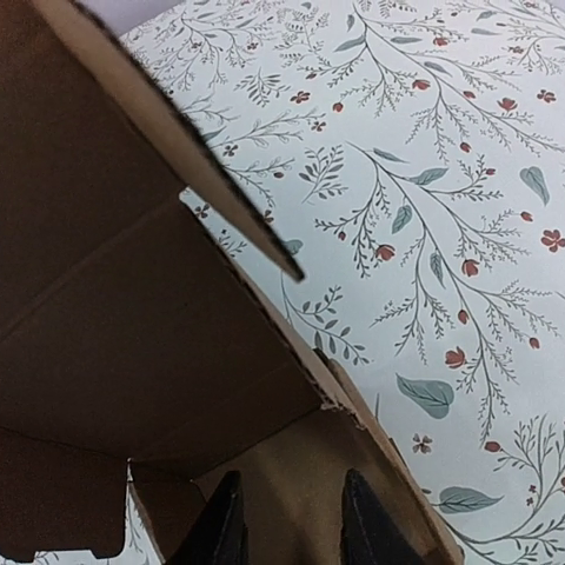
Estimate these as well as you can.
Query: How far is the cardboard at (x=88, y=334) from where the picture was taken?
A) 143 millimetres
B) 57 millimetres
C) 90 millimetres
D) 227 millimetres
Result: C
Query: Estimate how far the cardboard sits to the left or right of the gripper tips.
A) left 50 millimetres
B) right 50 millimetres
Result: A
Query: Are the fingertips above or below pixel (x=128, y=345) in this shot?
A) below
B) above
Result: A
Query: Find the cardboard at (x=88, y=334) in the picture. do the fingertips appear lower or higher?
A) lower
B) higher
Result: A
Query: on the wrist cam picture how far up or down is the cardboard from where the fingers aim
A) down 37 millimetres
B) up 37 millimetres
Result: B
